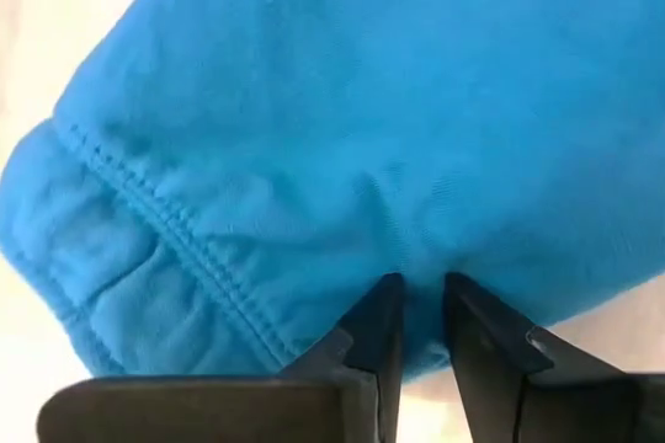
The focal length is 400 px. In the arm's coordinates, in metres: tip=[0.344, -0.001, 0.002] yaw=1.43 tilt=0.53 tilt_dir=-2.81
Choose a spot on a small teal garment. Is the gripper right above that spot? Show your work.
Small teal garment: pixel (290, 148)
Where the gripper would land: (423, 294)
Offset right in the picture ≈ -0.037 m
Offset up in the picture ≈ 0.042 m
Picture right, in the arm's axes = (cos(yaw), sin(yaw)) = (cos(1.43), sin(1.43)) = (0.140, 0.990)
Picture up, in the arm's axes = (-sin(yaw), cos(yaw)) = (-0.990, 0.140)
Move = offset right × picture right + offset up × picture up = -0.037 × (0.140, 0.990) + 0.042 × (-0.990, 0.140) = (-0.047, -0.031) m
Target = tip + move = (0.344, -0.001) + (-0.047, -0.031) = (0.297, -0.032) m
Length of the move = √((-0.047)² + (-0.031)²) = 0.056 m
Lined up (within 0.02 m)? 0.056 ≥ 0.02, so no
